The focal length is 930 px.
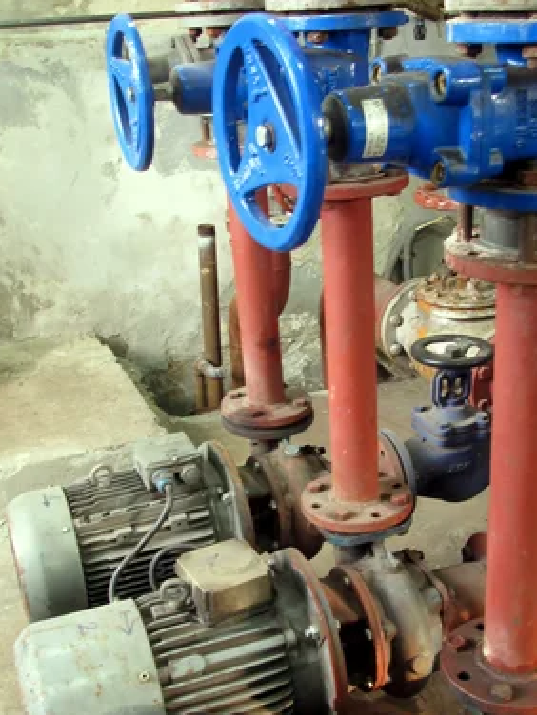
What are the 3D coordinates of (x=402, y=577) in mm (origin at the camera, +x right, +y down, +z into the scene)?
(227, 372, 1550)

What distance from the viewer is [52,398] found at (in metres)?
2.83

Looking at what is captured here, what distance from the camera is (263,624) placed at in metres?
1.42

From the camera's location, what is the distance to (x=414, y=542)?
90.7 inches

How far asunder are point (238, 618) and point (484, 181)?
2.57 ft

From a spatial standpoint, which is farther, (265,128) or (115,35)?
(115,35)

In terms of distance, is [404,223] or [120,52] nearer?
[120,52]

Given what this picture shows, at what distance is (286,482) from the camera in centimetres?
190

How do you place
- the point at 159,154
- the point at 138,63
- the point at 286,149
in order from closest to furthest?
the point at 286,149 < the point at 138,63 < the point at 159,154

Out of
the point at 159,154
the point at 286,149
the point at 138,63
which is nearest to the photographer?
the point at 286,149

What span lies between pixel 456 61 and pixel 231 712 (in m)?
0.95

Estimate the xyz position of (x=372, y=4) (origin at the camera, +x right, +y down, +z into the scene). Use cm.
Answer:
(16, -53, 142)

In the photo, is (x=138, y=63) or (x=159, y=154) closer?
(x=138, y=63)

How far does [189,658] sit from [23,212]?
2.19 m

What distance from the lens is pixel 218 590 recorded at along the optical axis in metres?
1.39

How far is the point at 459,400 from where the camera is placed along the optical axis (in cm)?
192

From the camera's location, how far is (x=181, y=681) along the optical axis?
1.33m

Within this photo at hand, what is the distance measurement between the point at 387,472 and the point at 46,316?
1.84 metres

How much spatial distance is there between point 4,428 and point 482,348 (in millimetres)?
1409

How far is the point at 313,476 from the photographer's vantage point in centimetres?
190

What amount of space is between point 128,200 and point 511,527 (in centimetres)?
243

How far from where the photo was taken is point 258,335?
6.64 feet

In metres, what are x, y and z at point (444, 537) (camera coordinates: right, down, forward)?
(0.45, 0.46, 2.32)
